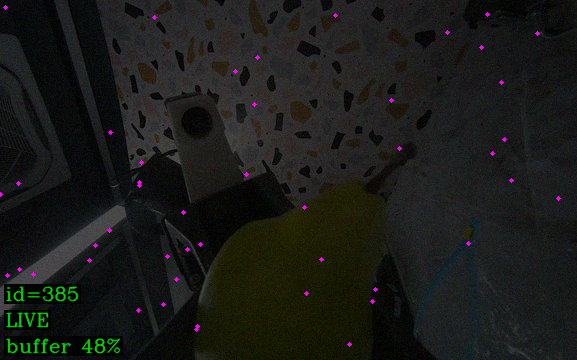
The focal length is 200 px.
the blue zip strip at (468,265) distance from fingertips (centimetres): 31.8
